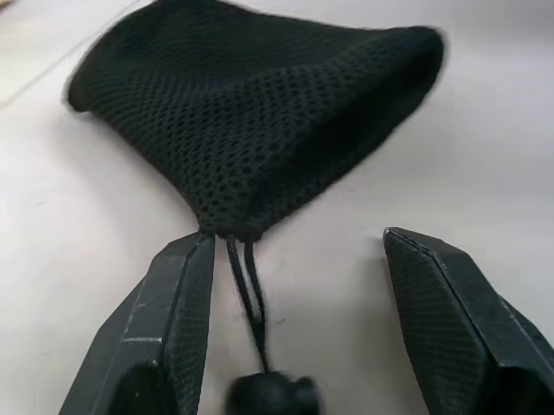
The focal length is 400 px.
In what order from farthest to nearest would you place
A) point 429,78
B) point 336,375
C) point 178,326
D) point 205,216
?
1. point 429,78
2. point 205,216
3. point 336,375
4. point 178,326

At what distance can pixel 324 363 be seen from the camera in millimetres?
88

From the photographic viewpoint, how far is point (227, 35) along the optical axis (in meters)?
0.17

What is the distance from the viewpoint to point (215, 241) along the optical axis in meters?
0.11

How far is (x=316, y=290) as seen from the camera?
0.327ft

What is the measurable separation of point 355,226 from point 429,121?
4.3 cm

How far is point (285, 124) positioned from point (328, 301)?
0.05 meters

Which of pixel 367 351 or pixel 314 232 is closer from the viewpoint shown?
pixel 367 351

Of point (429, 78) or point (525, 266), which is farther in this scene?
point (429, 78)

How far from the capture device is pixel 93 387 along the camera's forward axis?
55mm

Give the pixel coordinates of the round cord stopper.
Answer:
(273,403)

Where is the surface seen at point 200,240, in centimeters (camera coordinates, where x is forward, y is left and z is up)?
(9.6, 1.9, -0.8)

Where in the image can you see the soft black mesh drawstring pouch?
[250,121]

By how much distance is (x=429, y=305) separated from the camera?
3.05 inches

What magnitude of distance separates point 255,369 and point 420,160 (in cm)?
7.3

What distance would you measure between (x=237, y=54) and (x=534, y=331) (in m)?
0.14

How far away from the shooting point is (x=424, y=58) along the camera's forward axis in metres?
0.13

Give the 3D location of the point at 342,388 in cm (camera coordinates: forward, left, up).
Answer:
(8.4, -1.4, -3.9)

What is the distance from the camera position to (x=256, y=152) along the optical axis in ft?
0.37
